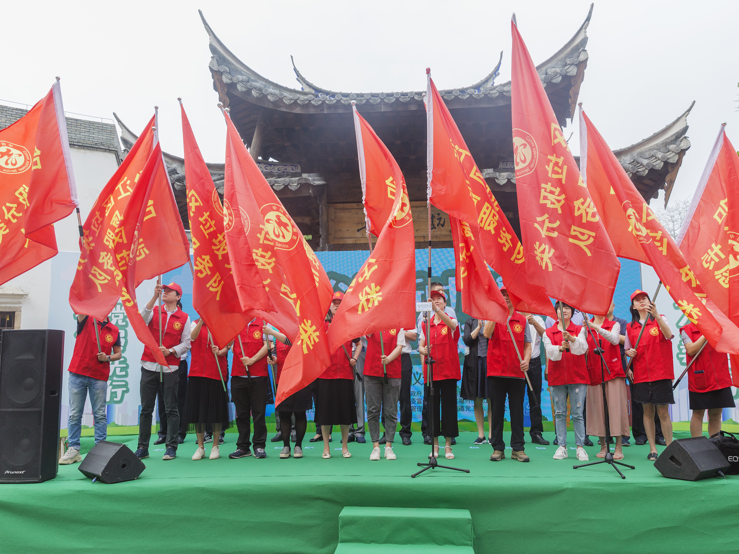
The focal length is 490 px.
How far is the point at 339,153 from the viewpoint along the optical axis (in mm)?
8153

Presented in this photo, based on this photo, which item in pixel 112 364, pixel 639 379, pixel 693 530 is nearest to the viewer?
pixel 693 530

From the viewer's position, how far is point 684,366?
6706mm

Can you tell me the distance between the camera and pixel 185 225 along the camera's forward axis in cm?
1067

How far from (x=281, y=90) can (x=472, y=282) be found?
5077 millimetres

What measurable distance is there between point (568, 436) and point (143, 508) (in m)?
5.28

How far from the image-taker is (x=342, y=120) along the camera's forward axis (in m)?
7.63

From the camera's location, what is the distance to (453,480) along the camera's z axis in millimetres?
3731

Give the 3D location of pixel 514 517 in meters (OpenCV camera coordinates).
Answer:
(1.08, 1.79, 3.58)

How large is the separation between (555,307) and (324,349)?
276 centimetres

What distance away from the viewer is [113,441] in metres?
6.30

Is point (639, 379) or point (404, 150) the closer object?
point (639, 379)

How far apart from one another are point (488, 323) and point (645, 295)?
1615 millimetres

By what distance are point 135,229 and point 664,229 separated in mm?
4691

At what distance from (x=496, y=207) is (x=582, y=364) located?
77.1 inches

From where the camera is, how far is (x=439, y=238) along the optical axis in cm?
843

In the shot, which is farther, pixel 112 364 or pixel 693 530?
pixel 112 364

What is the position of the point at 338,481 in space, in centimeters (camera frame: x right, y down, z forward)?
(-24, 158, 376)

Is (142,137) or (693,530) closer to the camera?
(693,530)

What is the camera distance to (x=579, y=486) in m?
3.57

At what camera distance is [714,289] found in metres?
4.26

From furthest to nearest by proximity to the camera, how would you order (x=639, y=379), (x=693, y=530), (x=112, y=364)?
1. (x=112, y=364)
2. (x=639, y=379)
3. (x=693, y=530)

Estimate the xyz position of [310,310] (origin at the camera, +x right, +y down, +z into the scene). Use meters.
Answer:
(-0.51, 0.29, 4.23)
